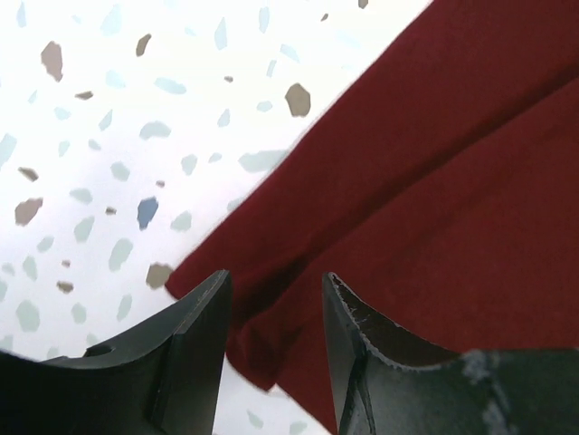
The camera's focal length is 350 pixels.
(1) Please estimate how far the maroon cloth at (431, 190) lies ahead of the gripper tips along its pointing axis. [m]
Solution: 0.059 metres
(2) Determine the left-right offset of the maroon cloth from the fingertips. [m]
Solution: 0.083 metres to the right
